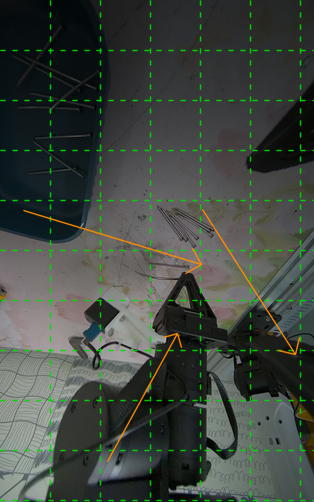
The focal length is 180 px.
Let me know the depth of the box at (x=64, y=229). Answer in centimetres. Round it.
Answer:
approx. 28 centimeters
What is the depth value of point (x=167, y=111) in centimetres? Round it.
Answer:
approx. 23 centimeters
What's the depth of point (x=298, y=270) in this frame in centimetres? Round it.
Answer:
approx. 36 centimeters
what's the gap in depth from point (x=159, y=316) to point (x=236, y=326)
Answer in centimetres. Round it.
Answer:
approx. 25 centimeters
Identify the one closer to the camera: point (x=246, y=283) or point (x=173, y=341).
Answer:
point (x=173, y=341)
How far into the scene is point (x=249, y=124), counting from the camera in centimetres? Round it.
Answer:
approx. 23 centimeters
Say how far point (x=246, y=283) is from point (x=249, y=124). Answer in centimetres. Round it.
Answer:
approx. 28 centimeters
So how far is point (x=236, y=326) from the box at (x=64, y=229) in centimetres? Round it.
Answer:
approx. 45 centimeters
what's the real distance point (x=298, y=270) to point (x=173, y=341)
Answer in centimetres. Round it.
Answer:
approx. 30 centimeters
